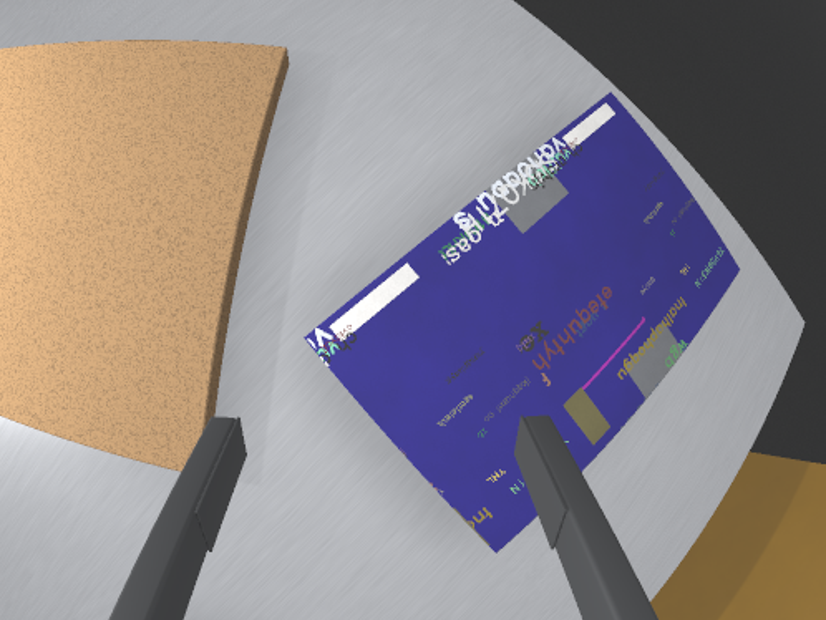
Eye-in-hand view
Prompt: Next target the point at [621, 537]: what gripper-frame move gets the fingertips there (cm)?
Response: Right by 15.5 centimeters, then down by 16.5 centimeters, then forward by 9.2 centimeters

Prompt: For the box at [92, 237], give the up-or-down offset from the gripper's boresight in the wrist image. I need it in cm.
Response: Up by 2.5 centimeters

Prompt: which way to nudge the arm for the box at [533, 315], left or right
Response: Right

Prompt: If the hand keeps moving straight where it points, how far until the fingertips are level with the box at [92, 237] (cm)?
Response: 13.0 centimeters

